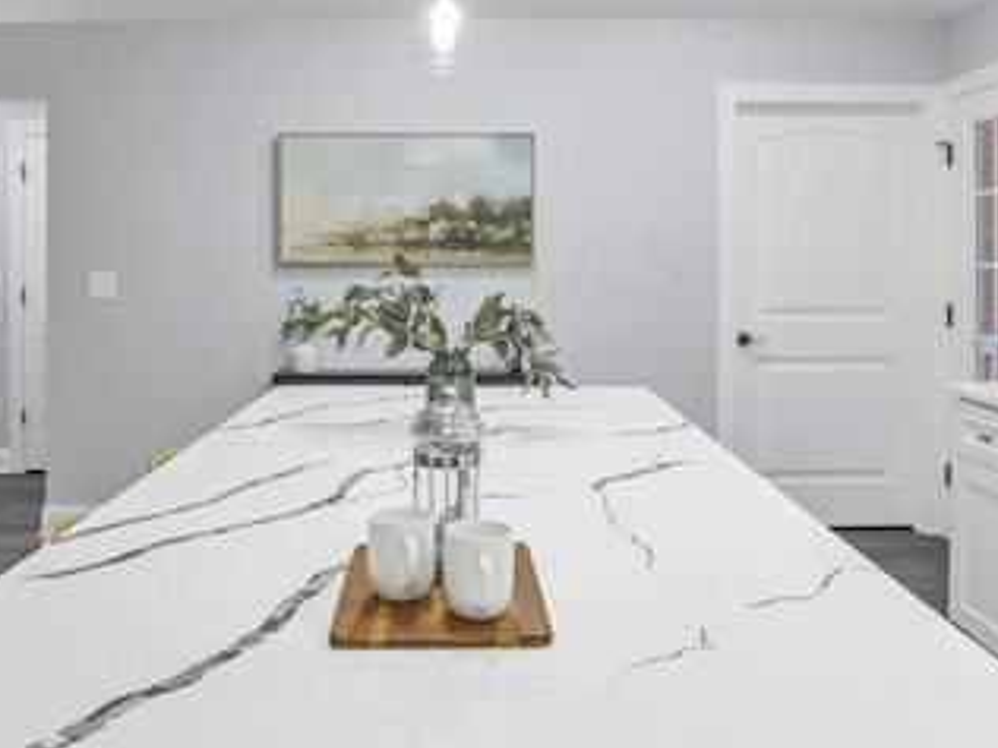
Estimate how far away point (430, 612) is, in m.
1.127
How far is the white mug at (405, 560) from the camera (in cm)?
116.6
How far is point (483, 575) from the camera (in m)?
1.122
